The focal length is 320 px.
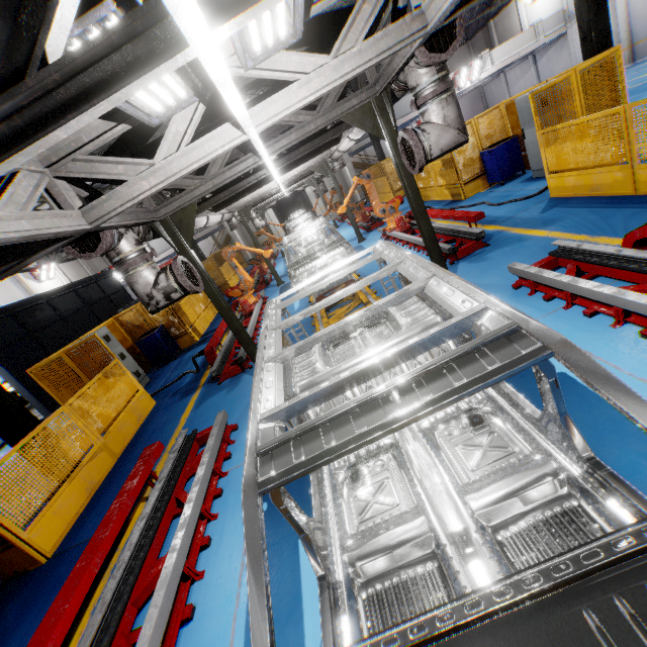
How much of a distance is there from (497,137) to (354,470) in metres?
12.1

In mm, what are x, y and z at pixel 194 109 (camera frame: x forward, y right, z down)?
(3184, -1268, -2104)

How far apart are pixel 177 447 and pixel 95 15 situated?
4917mm

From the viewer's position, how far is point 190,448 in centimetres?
505

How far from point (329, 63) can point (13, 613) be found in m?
7.41

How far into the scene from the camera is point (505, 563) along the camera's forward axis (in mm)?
1879

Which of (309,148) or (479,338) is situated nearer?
(479,338)

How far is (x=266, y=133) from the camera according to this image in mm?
6785

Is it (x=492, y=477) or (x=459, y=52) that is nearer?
(x=492, y=477)

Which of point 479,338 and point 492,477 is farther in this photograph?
point 492,477

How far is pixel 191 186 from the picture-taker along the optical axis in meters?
5.17

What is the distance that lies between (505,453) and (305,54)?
12.9ft

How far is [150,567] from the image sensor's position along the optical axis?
138 inches

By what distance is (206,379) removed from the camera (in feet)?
26.7

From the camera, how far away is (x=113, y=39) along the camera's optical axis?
1380mm

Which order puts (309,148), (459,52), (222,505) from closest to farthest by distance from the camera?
(222,505) < (309,148) < (459,52)

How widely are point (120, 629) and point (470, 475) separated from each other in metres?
3.42

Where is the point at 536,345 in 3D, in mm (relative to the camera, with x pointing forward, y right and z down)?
(1229, 808, 83)

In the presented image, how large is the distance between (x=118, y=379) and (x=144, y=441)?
186 centimetres

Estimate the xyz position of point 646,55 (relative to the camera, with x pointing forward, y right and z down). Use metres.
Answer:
(20.03, 20.00, -16.62)

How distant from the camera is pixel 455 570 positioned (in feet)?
6.22

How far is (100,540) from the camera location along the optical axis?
3479 mm

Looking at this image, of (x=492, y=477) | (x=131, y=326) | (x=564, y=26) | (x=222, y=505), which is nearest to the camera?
(x=492, y=477)
